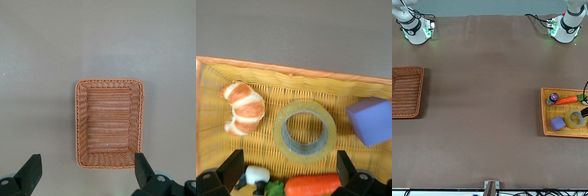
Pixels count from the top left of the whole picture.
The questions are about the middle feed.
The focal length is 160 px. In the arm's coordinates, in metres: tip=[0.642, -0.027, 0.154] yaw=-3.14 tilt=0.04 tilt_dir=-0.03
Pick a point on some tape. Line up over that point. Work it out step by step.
Tape: at (305, 131)
Where the gripper would land: (298, 123)
Offset right in the image ~ 0.015 m
Offset up in the image ~ -0.018 m
Image right, in the arm's axes = (cos(yaw), sin(yaw)) = (cos(-3.14), sin(-3.14)) = (-1.000, -0.002)
Image up, in the arm's axes = (-sin(yaw), cos(yaw)) = (0.002, -1.000)
Move = offset right * image right + offset up * image up = 0.015 * (-1.000, -0.002) + (-0.018) * (0.002, -1.000) = (-0.015, 0.018) m
Target = tip + move = (0.642, -0.027) + (-0.015, 0.018) = (0.627, -0.009) m
Distance to move = sqrt((-0.015)**2 + 0.018**2) = 0.023 m
Already lined up (within 0.02 m)? 0.023 >= 0.02, so no
